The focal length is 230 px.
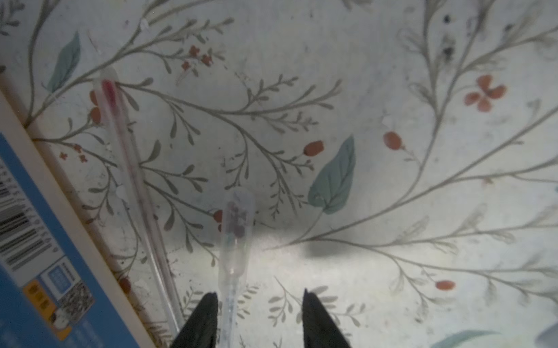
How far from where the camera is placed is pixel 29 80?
0.308 ft

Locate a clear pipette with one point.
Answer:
[237,223]

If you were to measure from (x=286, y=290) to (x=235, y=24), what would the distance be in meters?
0.117

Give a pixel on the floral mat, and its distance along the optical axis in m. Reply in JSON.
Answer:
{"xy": [404, 187], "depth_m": 0.101}

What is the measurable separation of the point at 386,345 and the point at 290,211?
0.089 metres

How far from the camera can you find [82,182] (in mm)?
107

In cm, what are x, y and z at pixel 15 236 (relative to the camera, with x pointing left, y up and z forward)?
(10.3, -2.3, 8.0)

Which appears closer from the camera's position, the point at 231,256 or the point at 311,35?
the point at 311,35

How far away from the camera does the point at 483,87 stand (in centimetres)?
8.9

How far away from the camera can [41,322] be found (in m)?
0.080

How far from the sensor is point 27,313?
3.02 inches

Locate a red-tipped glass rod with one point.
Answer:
(129, 152)

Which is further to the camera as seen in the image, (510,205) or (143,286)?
(143,286)

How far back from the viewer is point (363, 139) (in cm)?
9.6

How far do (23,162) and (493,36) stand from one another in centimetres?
18.9

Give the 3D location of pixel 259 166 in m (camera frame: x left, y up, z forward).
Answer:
(0.009, 0.003, 0.101)

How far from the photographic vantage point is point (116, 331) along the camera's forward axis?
0.110m

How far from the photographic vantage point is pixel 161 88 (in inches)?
3.66

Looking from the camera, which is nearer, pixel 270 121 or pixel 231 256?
pixel 270 121

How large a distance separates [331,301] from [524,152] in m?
0.099
